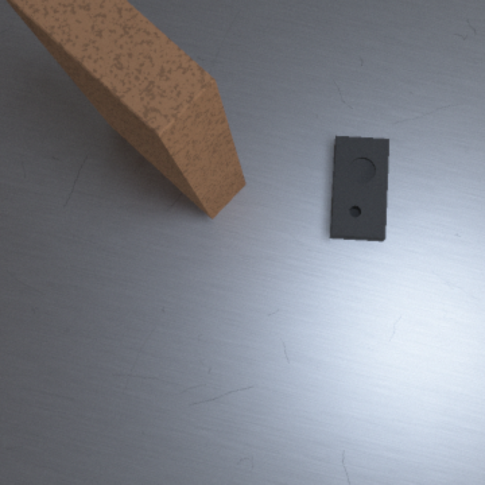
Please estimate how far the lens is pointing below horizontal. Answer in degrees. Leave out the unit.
80

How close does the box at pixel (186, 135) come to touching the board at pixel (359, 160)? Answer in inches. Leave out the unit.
2.3

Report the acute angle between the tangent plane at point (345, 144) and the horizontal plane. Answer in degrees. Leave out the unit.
0

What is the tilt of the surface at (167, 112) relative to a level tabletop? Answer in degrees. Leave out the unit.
1

